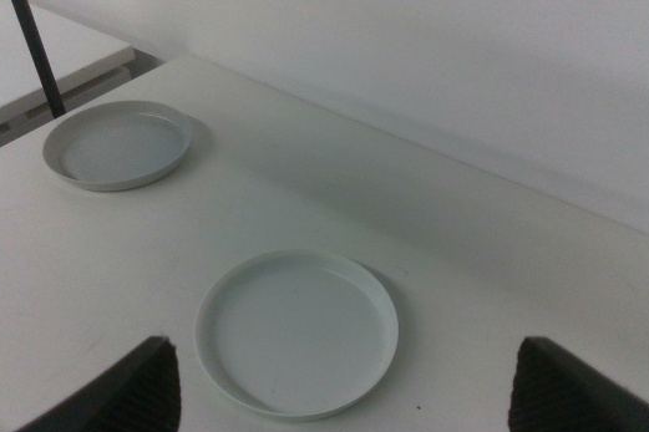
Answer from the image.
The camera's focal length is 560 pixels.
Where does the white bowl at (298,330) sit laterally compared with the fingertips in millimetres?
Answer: left: 25 millimetres
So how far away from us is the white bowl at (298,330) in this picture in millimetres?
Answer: approximately 526 millimetres
